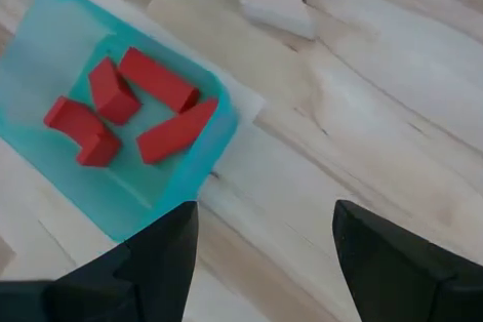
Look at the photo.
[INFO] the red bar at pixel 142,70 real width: 1.0 in.
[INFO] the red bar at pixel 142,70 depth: 11.1 in.
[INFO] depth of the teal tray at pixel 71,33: 11.5 in.
